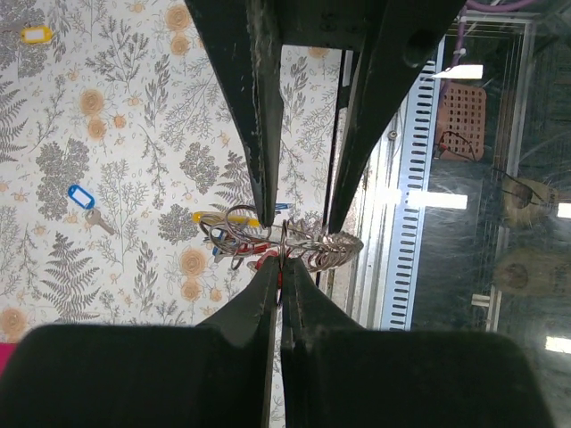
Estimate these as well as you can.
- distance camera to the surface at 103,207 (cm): 52.2
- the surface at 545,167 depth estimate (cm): 44.9
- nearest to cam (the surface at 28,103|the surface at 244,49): surface at 244,49
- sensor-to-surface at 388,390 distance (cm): 3.0
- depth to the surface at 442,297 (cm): 46.6
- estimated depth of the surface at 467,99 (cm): 45.9
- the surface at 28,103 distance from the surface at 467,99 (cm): 64.9
